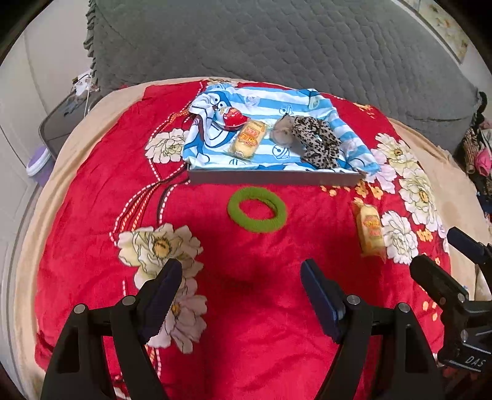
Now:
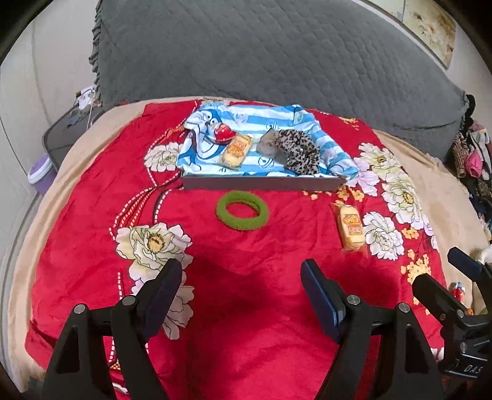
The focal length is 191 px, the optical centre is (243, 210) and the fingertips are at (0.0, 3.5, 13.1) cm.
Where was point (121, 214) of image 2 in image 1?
[122, 215]
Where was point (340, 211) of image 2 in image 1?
[360, 211]
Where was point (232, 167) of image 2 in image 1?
[245, 157]
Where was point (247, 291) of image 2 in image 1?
[263, 301]
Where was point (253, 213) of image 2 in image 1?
[269, 212]
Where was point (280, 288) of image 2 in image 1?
[298, 297]
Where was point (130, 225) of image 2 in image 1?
[133, 227]
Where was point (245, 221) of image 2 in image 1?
[261, 221]
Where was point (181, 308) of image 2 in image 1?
[194, 322]
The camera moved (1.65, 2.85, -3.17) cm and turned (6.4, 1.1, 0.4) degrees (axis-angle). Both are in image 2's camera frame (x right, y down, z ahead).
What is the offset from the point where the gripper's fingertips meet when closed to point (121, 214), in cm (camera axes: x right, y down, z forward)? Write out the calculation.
Match in image 1: (122, 215)
Lens distortion: large, but it has little effect on this depth
With the camera's turn undone = (122, 215) rotated by (-6.4, -1.1, -0.4) degrees = (116, 238)
Disparity in y = 238 - 214 = 24 px
Pixels from centre = 238 - 210 = 28 px
Depth = (focal length * move down - pixels from centre * move ahead) / disparity = (191 * 2.85 - 28 * (-3.17)) / 24 = (544.35 - (-88.76)) / 24 = 633.11 / 24 = 26.4 cm
Right of the camera ≈ -19.7 cm
Down from the camera ≈ 0.7 cm
From the fingertips = (right, down, depth) - fingertips = (-19.7, 0.7, 26.4) - (0.0, 3.5, 13.1) = (-19.7, -2.8, 13.3) cm
Would closing now pinch that exact spot? no
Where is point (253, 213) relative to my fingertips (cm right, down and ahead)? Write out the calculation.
Match in image 1: (269, 212)
Lens distortion: small
With the camera's turn undone = (269, 212) rotated by (-6.4, -1.1, -0.4) degrees = (266, 233)
Disparity in y = 233 - 213 = 20 px
Pixels from centre = 233 - 210 = 23 px
Depth = (focal length * move down - pixels from centre * move ahead) / disparity = (191 * 2.85 - 23 * (-3.17)) / 20 = (544.35 - (-72.91)) / 20 = 617.26 / 20 = 30.9 cm
Right of the camera = (x - centre x) * depth / focal length = (253 - 243) * 30.9 / 191 = 1.6 cm
Down from the camera = (y - centre y) * depth / focal length = (213 - 210) * 30.9 / 191 = 0.5 cm
From the fingertips = (right, down, depth) - fingertips = (1.6, 0.5, 30.9) - (0.0, 3.5, 13.1) = (1.6, -3.0, 17.8) cm
Would closing now pinch that exact spot? no
